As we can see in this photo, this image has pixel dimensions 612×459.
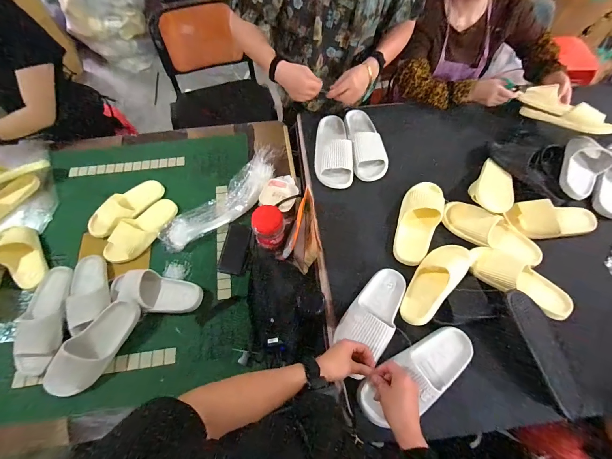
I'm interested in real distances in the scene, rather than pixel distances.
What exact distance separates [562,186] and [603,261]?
229 millimetres

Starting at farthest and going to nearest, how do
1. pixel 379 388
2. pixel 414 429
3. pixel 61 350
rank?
1. pixel 61 350
2. pixel 379 388
3. pixel 414 429

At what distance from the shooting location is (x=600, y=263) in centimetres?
80.7

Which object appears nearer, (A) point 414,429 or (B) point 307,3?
(A) point 414,429

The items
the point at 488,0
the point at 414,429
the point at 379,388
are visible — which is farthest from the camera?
the point at 488,0

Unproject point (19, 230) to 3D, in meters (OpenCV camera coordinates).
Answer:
(-0.845, 0.004, 0.865)

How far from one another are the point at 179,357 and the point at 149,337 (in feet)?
0.312

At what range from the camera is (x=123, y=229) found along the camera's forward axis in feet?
2.912

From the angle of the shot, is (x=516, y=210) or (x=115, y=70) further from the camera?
(x=115, y=70)

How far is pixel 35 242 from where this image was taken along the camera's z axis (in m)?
0.859

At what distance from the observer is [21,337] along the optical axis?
0.730 metres

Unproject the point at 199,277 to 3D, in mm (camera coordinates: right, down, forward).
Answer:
(-310, 140, 859)

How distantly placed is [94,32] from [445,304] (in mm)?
2583

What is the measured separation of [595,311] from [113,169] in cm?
154.2

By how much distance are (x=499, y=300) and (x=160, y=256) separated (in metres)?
0.900

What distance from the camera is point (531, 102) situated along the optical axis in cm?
89.6

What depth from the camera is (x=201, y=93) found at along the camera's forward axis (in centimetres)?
145.9

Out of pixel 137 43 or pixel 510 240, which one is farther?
pixel 137 43

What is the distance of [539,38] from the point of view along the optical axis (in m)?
1.001

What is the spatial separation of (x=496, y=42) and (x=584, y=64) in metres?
1.114

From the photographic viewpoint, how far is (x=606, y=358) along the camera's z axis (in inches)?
30.38

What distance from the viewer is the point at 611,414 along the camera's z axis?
2.462 feet

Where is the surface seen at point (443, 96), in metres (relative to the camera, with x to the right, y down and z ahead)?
(0.477, -0.458, 1.014)
